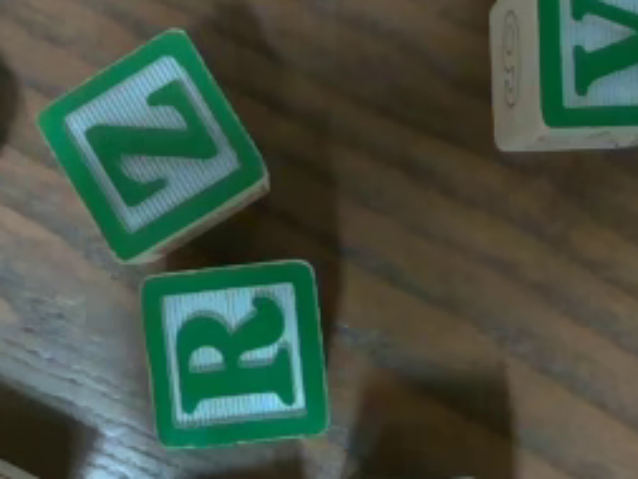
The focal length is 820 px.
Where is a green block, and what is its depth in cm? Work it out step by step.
Location: (230, 318)
Endpoints: (225, 267), (245, 440)
Apparent size = √((245 − 225)² + (440 − 267)²) = 174 px
Physical size ≈ 2.9 cm
Depth = focal length × physical size / apparent size = 820 × 2.9 / 174 = 13.7 cm
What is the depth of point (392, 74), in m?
0.166
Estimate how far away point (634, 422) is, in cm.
16.9
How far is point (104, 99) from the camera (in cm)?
13.6
